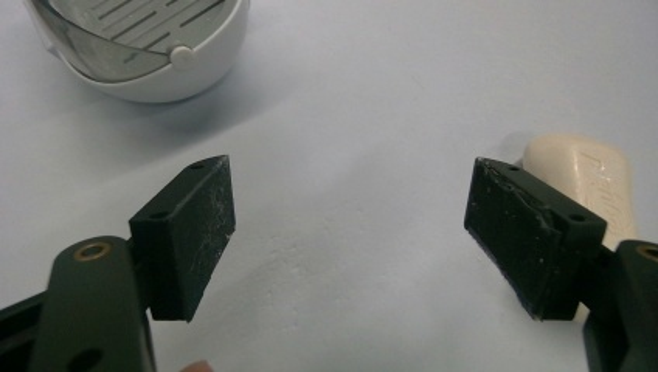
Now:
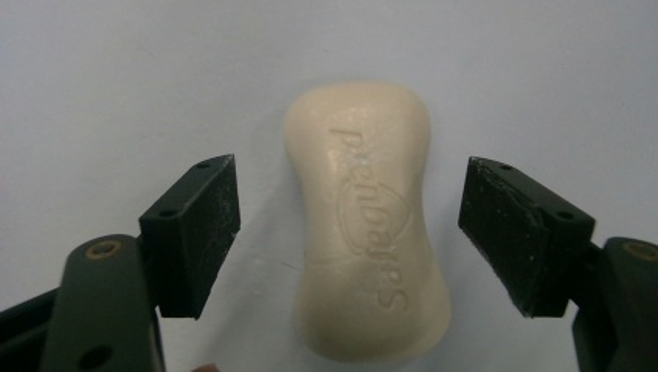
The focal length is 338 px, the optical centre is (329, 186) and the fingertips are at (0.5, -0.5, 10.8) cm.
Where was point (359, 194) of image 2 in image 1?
[601, 194]
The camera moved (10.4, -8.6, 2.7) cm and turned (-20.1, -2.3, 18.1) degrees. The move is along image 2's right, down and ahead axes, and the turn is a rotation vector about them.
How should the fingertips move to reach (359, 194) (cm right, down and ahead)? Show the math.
Same point in image 1: (601, 194)
Lens distortion: small
Corrected for the turn = (601, 194) rotated by (20.1, 2.3, -18.1) degrees = (622, -32)
Shift in x = 622 - 359 = 263 px
Pixels from centre = 622 - 329 = 293 px
Depth = (focal length × move right - pixels from centre × move ahead) / shift = (338 × 10.4 - 293 × 2.7) / 263 = (3515.2 - 791.1) / 263 = 2724.1 / 263 = 10.4 cm
Right of the camera = (x - centre x) × depth / focal length = (359 - 329) × 10.4 / 338 = 0.9 cm
Down from the camera = (y - centre y) × depth / focal length = (194 - 186) × 10.4 / 338 = 0.2 cm
From the fingertips = (right, down, depth) - fingertips = (0.9, 0.2, 10.4) - (0.5, -0.5, 10.8) = (0.4, 0.7, -0.4) cm
Would closing now pinch that exact spot? yes
